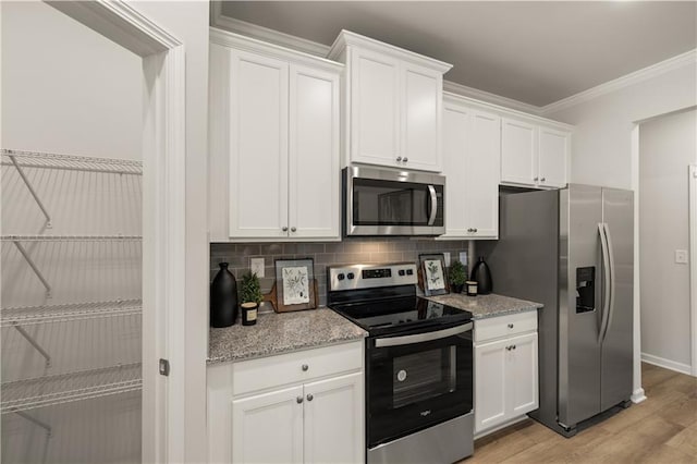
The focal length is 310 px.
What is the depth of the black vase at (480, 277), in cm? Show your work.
Opposite edges: (479, 256), (484, 294)
True size ≈ 31.9 cm
Apparent size = √((484 − 479)² + (294 − 256)²) = 38 px
Distance from the camera = focal length × true size ÷ apparent size = 310 × 31.9 ÷ 38 = 260.2 cm
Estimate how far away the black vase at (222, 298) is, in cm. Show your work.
Opposite edges: (224, 262), (224, 327)
True size ≈ 36.0 cm
Apparent size = 327 − 262 = 65 px
Distance from the camera = focal length × true size ÷ apparent size = 310 × 36.0 ÷ 65 = 171.7 cm
